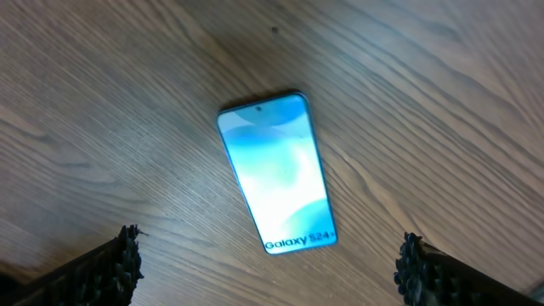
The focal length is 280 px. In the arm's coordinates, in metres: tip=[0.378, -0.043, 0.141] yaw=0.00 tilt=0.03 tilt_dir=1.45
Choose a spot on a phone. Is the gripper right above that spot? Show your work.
Phone: pixel (265, 127)
Going straight down, the gripper lands at: (271, 124)
Offset right in the picture ≈ -0.004 m
Offset up in the picture ≈ -0.003 m
Picture right, in the arm's axes = (cos(yaw), sin(yaw)) = (cos(0.00), sin(0.00)) = (1.000, 0.000)
Picture up, in the arm's axes = (-sin(yaw), cos(yaw)) = (0.000, 1.000)
Move = offset right × picture right + offset up × picture up = -0.004 × (1.000, 0.000) + (-0.003) × (0.000, 1.000) = (-0.004, -0.003) m
Goal = tip + move = (0.378, -0.043) + (-0.004, -0.003) = (0.374, -0.046) m
Distance to move = √((-0.004)² + (-0.003)²) = 0.005 m
Lined up (within 0.02 m)? 0.005 < 0.02, so yes
